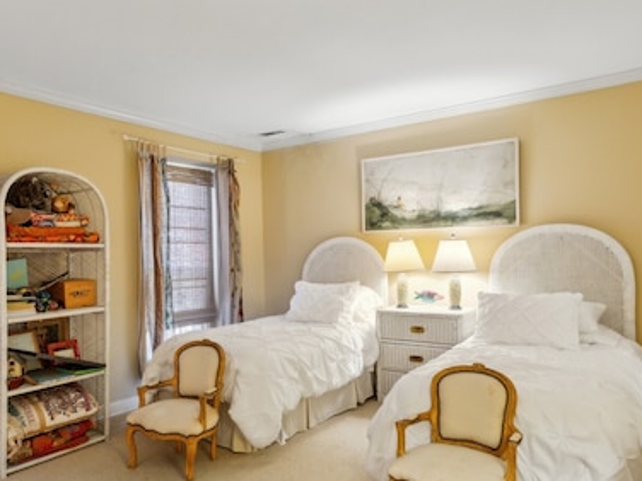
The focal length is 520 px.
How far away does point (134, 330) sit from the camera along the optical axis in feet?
14.3

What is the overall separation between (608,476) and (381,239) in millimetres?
3140

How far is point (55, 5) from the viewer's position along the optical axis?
2.59 m

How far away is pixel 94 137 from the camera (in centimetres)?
416

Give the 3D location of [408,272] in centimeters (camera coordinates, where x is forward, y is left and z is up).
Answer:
(496, -79, -31)

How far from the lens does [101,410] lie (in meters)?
3.72

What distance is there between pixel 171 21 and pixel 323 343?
2.45m

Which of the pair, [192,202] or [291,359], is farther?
[192,202]

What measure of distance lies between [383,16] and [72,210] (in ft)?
8.24

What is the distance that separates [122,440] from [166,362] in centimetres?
68

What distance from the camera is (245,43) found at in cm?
317

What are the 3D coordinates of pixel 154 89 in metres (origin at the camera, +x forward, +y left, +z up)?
(3.89, 1.28, 1.14)

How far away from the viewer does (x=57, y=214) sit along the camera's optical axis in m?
3.52

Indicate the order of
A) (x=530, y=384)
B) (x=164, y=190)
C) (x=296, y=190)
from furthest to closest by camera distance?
(x=296, y=190), (x=164, y=190), (x=530, y=384)

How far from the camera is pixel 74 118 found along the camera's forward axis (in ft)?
13.2

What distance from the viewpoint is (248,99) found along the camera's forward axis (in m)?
4.24

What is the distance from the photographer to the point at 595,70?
4042 millimetres

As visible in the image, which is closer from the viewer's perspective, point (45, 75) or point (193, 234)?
point (45, 75)

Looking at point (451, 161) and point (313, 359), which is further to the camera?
point (451, 161)

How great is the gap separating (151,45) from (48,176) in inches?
54.1

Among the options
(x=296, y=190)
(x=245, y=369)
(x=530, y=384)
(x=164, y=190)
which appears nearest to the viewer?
(x=530, y=384)

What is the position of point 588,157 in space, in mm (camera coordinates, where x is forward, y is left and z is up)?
(4308, -2002, 614)

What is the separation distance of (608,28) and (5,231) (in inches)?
151
